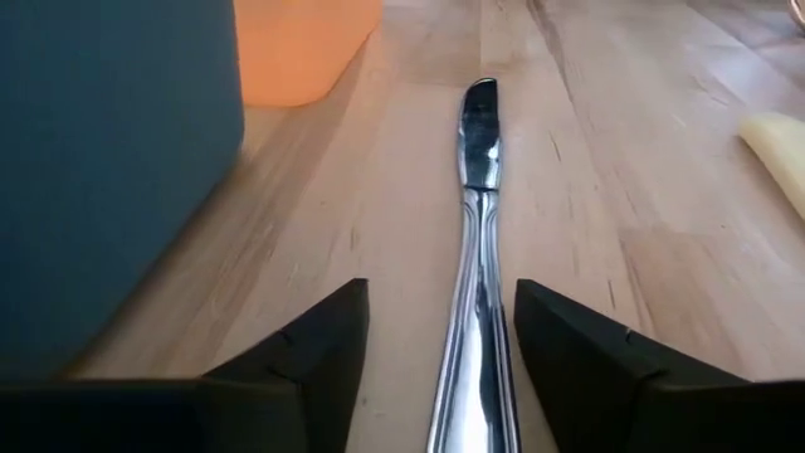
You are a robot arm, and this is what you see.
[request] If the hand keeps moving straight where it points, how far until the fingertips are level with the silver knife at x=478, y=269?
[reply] 0.7 centimeters
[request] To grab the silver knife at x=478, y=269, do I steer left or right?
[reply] right
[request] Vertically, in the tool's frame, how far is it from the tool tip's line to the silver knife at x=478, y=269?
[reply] 0.6 centimeters up
